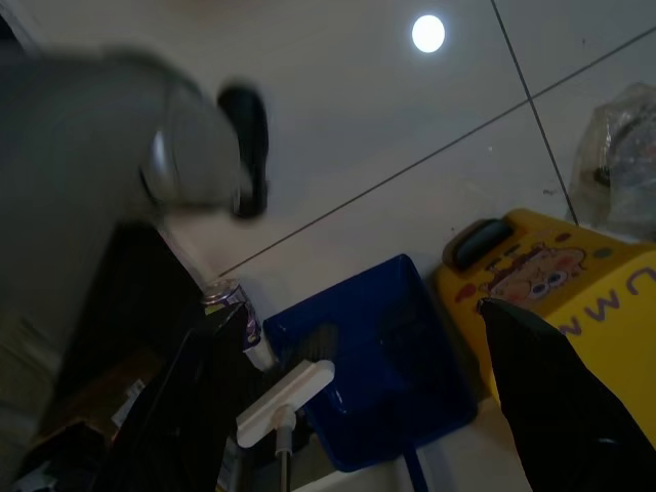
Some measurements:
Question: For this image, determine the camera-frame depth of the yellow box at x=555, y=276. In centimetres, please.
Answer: Maybe 45.2 cm.

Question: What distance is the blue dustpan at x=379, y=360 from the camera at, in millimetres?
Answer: Close to 744 mm.

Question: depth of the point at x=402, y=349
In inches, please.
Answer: Estimated at 29.1 in.

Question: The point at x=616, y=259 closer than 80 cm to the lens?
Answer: yes

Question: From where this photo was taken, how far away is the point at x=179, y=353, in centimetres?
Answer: Around 8.1 cm.

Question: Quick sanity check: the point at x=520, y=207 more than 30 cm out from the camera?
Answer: yes

